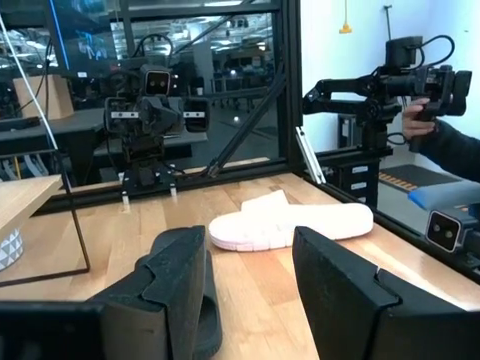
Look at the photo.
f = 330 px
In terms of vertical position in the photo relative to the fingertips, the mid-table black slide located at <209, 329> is further down.
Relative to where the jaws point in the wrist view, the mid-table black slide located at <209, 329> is 0.175 m down.
